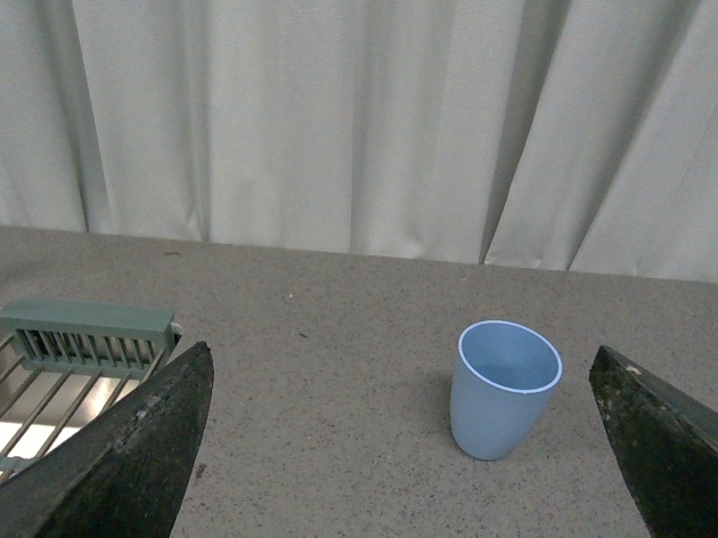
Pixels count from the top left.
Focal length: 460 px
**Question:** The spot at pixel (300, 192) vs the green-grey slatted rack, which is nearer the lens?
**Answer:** The green-grey slatted rack.

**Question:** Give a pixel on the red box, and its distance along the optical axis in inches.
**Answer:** Not in this picture.

